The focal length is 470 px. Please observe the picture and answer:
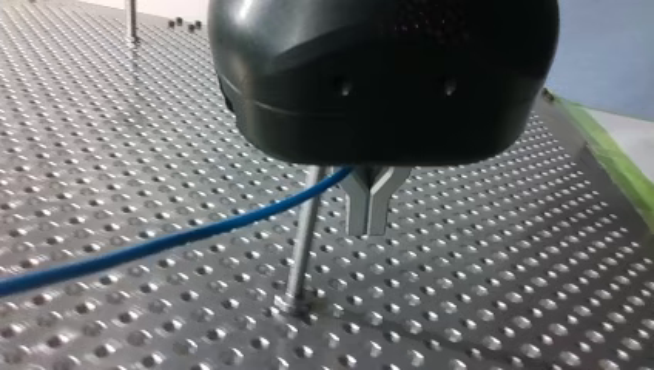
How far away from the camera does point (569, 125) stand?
0.580 meters

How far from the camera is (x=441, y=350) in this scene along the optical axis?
0.224 metres

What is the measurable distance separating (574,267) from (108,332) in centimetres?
27.3

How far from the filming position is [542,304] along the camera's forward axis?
27.0 cm

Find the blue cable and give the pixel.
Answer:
[156, 248]

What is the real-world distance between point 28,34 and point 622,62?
0.834m

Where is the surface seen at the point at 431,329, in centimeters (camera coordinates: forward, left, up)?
(23.5, -4.9, -6.5)

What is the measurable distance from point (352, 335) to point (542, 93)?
605mm

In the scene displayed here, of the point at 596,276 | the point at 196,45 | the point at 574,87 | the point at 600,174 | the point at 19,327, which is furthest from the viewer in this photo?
the point at 574,87

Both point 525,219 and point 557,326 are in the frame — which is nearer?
point 557,326

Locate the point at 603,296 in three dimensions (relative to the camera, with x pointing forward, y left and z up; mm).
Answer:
(287, -166, -59)

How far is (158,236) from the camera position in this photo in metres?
0.261

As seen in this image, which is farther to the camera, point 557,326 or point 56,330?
point 557,326

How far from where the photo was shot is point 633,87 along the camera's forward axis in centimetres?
75.4

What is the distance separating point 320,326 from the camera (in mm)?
224

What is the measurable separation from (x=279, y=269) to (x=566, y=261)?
19.0 centimetres

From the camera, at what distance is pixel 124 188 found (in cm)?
29.8

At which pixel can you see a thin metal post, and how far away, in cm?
(304, 248), 21.3 cm

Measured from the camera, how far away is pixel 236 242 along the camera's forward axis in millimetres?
272
